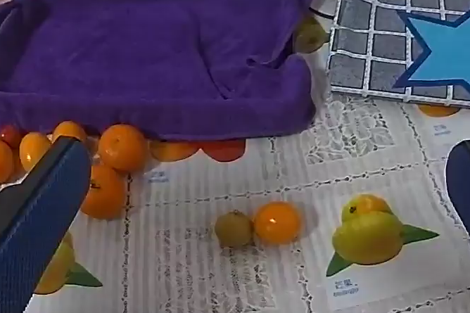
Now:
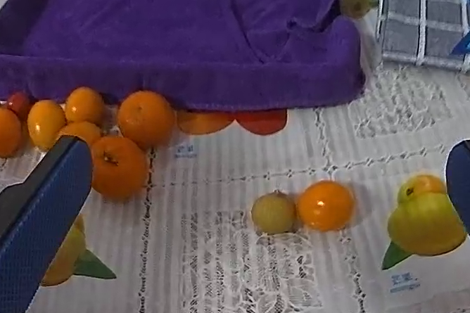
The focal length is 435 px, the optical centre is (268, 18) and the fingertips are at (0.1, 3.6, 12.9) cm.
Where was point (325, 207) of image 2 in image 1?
[276, 224]
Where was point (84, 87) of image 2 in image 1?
[68, 121]
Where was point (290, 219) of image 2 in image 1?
[248, 234]
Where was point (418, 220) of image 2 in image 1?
[360, 234]
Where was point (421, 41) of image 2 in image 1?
[366, 74]
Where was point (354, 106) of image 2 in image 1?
[305, 135]
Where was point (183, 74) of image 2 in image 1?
[155, 109]
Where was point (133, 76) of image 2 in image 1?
[111, 111]
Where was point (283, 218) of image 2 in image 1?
[241, 233]
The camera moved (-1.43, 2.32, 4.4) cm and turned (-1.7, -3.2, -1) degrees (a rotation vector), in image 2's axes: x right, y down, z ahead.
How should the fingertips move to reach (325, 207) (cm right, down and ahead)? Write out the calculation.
In image 1: (276, 224)
Lens distortion: too large to triangulate
Estimated depth ~ 23.3 cm
Right of the camera ~ 3.3 cm
Down from the camera ~ 10.9 cm
Offset = (right, down, depth) - fingertips = (3.3, 10.9, 23.3) - (0.1, 3.6, 12.9) = (3.2, 7.3, 10.4) cm
Between the fingers? no
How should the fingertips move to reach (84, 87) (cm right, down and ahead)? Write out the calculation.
In image 1: (68, 121)
Lens distortion: too large to triangulate
Estimated depth ~ 31.8 cm
Right of the camera ~ -14.5 cm
Down from the camera ~ 5.4 cm
Offset = (right, down, depth) - fingertips = (-14.5, 5.4, 31.8) - (0.1, 3.6, 12.9) = (-14.6, 1.8, 18.9) cm
Between the fingers? no
